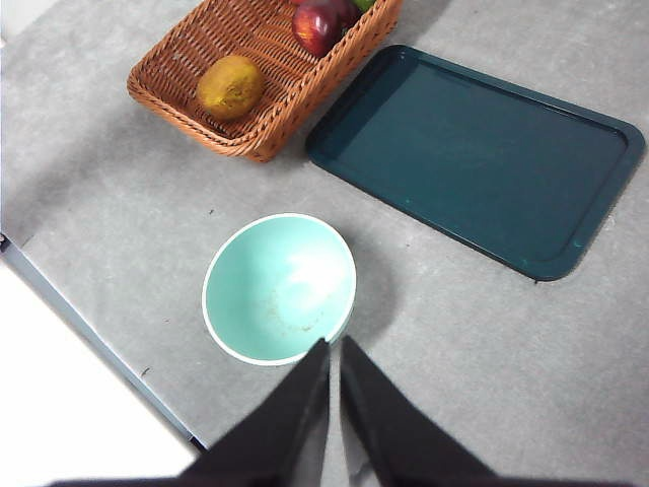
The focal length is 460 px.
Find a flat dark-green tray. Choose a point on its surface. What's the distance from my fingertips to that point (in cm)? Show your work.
Where the fingertips would meet: pixel (336, 351), depth ≈ 12.3 cm
Flat dark-green tray: pixel (476, 157), depth ≈ 41.1 cm
Ahead = object depth − fingertip depth = 41.1 − 12.3 = 28.8 cm
Right of the fingertips ≈ 12.8 cm
Down from the fingertips ≈ -10.5 cm
Straight-line distance = √(ahead² + right² + down²) = √(28.8² + 12.8² + (-10.5)²) = 33.2 cm
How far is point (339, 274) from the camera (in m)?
0.379
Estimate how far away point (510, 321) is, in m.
0.347
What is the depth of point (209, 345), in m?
0.393
